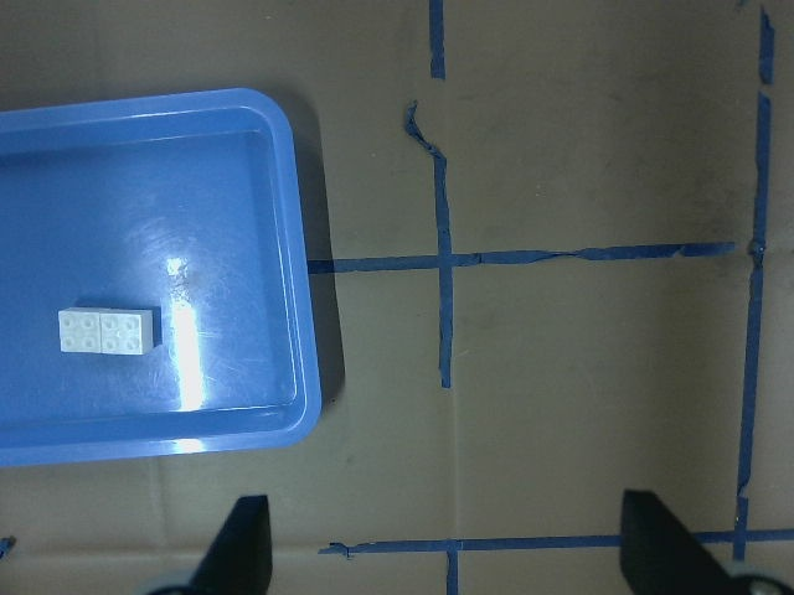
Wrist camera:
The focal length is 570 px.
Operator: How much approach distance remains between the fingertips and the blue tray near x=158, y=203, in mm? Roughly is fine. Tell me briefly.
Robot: Around 295mm to go.
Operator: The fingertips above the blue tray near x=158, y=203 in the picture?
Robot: No.
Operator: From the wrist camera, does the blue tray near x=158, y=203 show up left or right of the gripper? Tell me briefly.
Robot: Left, I think.
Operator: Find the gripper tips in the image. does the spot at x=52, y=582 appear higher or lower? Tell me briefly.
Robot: In the image, the spot at x=52, y=582 appears lower than the gripper tips.
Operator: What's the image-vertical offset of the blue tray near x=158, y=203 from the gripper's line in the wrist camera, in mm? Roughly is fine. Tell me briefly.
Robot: A correction of 104mm up.
